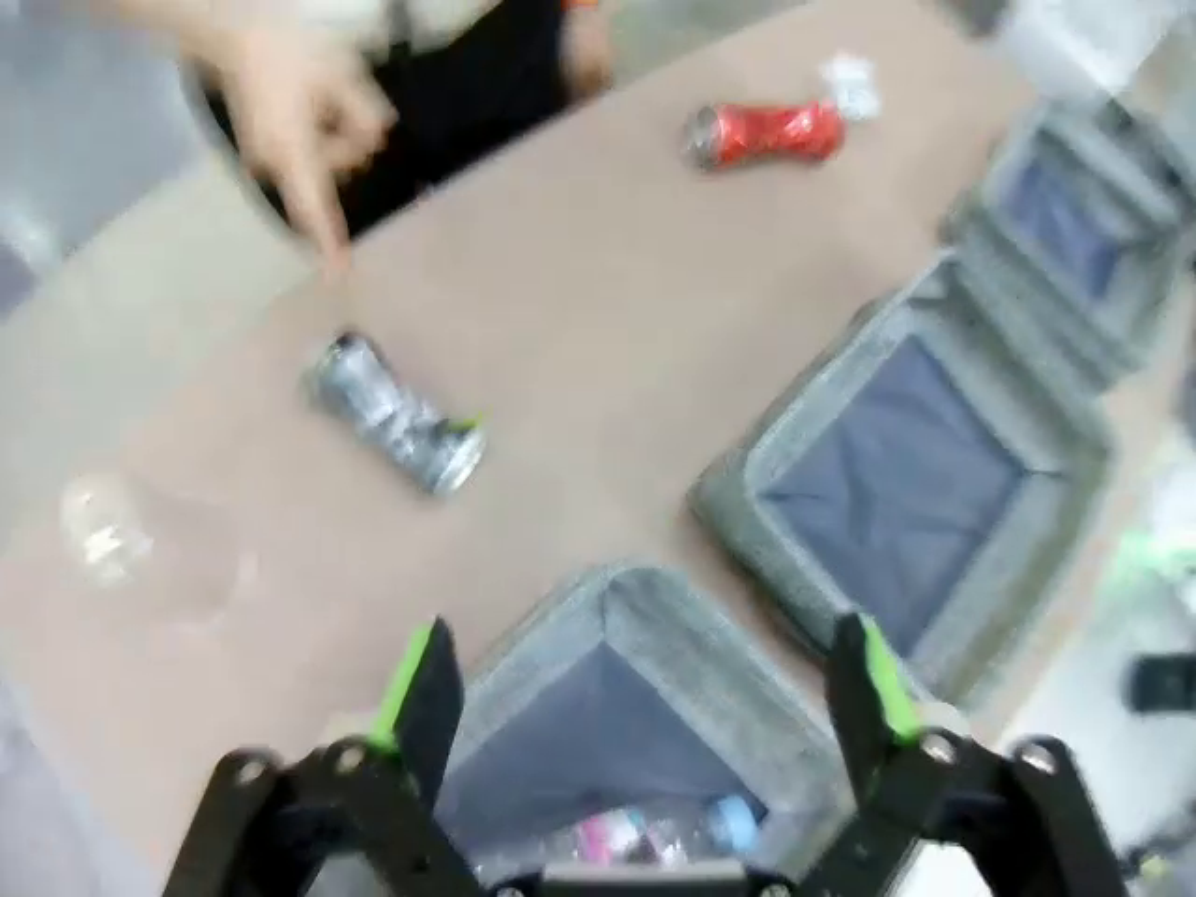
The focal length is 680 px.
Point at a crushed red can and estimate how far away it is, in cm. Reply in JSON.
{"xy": [763, 133], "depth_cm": 48.9}
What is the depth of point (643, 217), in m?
0.493
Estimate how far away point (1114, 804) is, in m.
0.573
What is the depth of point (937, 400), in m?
0.486
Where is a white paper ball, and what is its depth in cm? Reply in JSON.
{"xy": [851, 86], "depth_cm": 55.1}
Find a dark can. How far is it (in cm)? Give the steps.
Location: (397, 417)
Edges: (371, 445), (414, 392)
Size in the image = √((414 − 371)² + (445 − 392)²) = 68 px
Physical size ≈ 4.1 cm
Distance from the camera = focal length × physical size ÷ size in the image = 680 × 4.1 ÷ 68 = 41.0 cm
